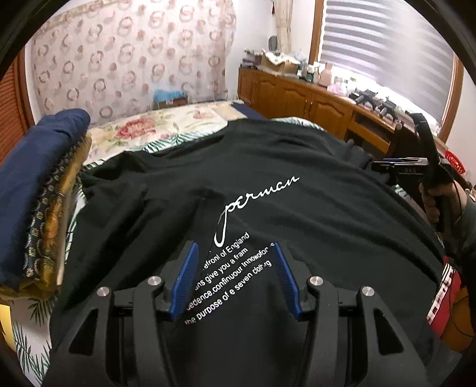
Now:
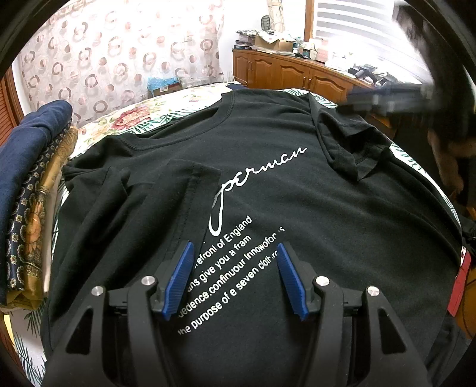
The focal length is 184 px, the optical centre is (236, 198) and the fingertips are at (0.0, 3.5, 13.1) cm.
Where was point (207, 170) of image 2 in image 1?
[215, 193]
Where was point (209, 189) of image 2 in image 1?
[215, 209]
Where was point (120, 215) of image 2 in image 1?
[138, 224]
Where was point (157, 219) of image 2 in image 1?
[170, 231]
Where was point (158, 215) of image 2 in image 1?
[171, 227]
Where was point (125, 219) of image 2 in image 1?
[142, 228]
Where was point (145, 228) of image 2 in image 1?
[159, 237]
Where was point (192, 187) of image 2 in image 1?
[202, 206]
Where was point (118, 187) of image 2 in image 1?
[138, 200]
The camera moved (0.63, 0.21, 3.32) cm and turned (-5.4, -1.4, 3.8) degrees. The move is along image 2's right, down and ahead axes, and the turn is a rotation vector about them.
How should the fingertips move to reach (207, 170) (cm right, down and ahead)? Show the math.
In image 1: (215, 193)
Lens distortion: small
Without the rotation = (215, 193) rotated by (5.4, 1.4, -3.8) degrees = (219, 177)
Shift in x = 219 - 207 = 12 px
Pixels from centre = 219 - 236 = -17 px
Depth = (focal length · move right - pixels from centre · move ahead) / shift = (184 · 0.63 - (-17) · 3.32) / 12 = (115.92 - (-56.44)) / 12 = 172.36 / 12 = 14.4 cm
Right of the camera = (x - centre x) · depth / focal length = (207 - 236) · 14.4 / 184 = -2.3 cm
Down from the camera = (y - centre y) · depth / focal length = (170 - 198) · 14.4 / 184 = -2.2 cm
From the fingertips = (right, down, depth) - fingertips = (-2.3, -2.2, 14.4) - (0.0, 3.5, 13.1) = (-2.3, -5.7, 1.3) cm
Would the fingertips close on that exact spot? no
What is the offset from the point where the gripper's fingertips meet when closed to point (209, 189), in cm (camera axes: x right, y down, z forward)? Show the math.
In image 1: (215, 209)
Lens distortion: small
Without the rotation = (215, 209) rotated by (5.4, 1.4, -3.8) degrees = (220, 193)
Shift in x = 220 - 209 = 11 px
Pixels from centre = 220 - 236 = -16 px
Depth = (focal length · move right - pixels from centre · move ahead) / shift = (184 · 0.63 - (-16) · 3.32) / 11 = (115.92 - (-53.12)) / 11 = 169.04 / 11 = 15.4 cm
Right of the camera = (x - centre x) · depth / focal length = (209 - 236) · 15.4 / 184 = -2.3 cm
Down from the camera = (y - centre y) · depth / focal length = (189 - 198) · 15.4 / 184 = -0.8 cm
From the fingertips = (right, down, depth) - fingertips = (-2.3, -0.8, 15.4) - (0.0, 3.5, 13.1) = (-2.3, -4.3, 2.3) cm
Would the fingertips close on that exact spot? no
